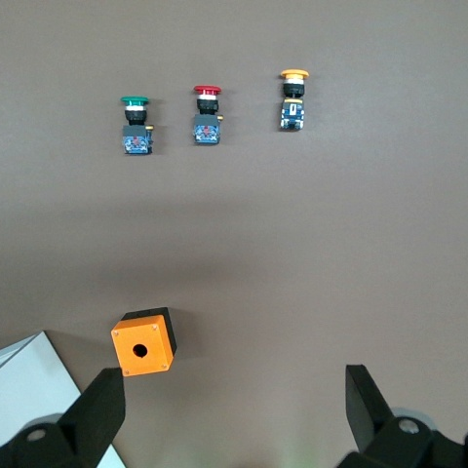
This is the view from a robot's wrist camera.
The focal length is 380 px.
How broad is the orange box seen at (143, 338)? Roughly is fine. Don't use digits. nine centimetres
